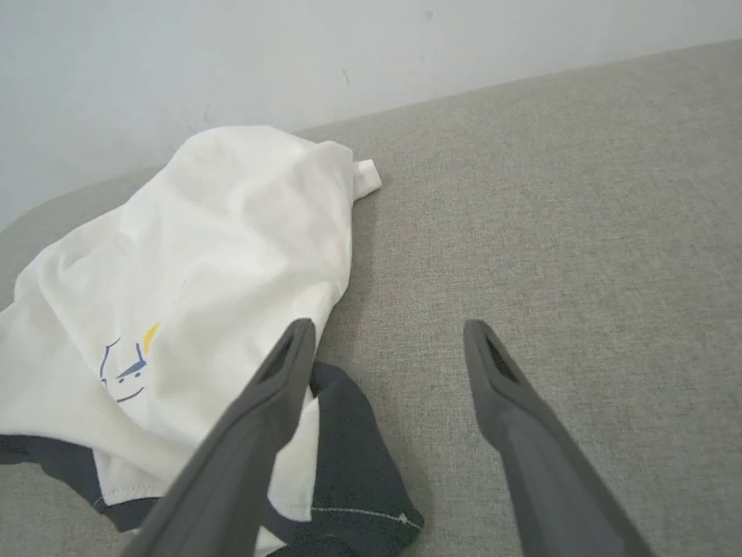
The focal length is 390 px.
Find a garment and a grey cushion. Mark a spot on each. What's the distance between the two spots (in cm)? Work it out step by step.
Garment: at (113, 362), depth ~ 21.4 cm
Grey cushion: at (632, 206), depth ~ 22.1 cm
Gap in the image plane ~ 30.8 cm
Depth gap = 22.1 - 21.4 = 0.7 cm
Distance = sqrt(gap in the image plane**2 + depth gap**2) = sqrt(30.8**2 + 0.7**2) = 30.8 cm
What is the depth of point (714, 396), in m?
0.154
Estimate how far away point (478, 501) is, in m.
0.152
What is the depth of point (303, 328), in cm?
9.9
